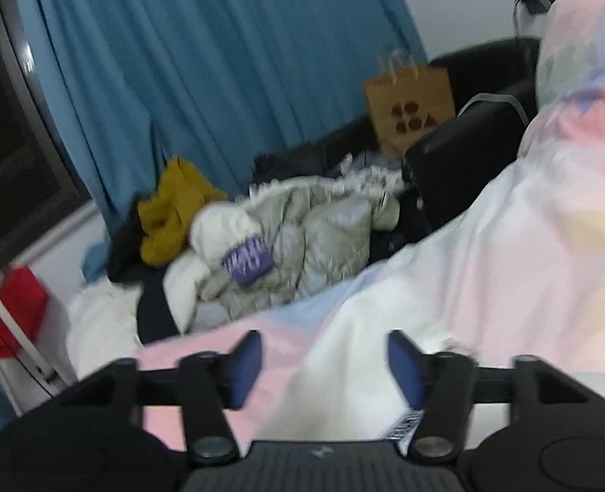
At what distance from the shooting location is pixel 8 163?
46.48 inches

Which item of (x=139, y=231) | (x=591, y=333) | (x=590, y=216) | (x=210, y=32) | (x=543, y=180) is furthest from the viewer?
(x=210, y=32)

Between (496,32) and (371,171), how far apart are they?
78.6 cm

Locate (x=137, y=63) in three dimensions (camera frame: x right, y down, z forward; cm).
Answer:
(-58.8, -63.8, 112.2)

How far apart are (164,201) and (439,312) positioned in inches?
33.20

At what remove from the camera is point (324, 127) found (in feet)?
4.70

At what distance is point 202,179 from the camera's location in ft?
3.47

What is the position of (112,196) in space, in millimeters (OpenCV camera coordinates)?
(-612, -159, 1097)

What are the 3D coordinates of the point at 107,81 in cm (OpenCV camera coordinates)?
(-66.4, -55.2, 105.8)

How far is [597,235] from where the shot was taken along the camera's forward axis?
26.4cm

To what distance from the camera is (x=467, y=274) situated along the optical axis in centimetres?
31.3

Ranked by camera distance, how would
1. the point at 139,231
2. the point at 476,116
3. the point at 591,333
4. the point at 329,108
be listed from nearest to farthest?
the point at 591,333 < the point at 476,116 < the point at 139,231 < the point at 329,108

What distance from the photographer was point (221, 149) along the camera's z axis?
1310 mm

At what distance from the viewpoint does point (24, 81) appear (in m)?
1.12

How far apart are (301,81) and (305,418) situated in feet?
4.39

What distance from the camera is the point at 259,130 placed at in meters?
1.35

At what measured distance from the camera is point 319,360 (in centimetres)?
29.8

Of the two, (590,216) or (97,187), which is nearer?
(590,216)

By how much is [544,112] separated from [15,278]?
160.1cm

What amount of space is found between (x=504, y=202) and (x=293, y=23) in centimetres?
124.9

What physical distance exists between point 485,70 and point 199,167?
1.05 metres

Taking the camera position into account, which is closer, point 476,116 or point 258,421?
point 258,421

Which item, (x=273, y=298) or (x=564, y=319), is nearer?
(x=564, y=319)
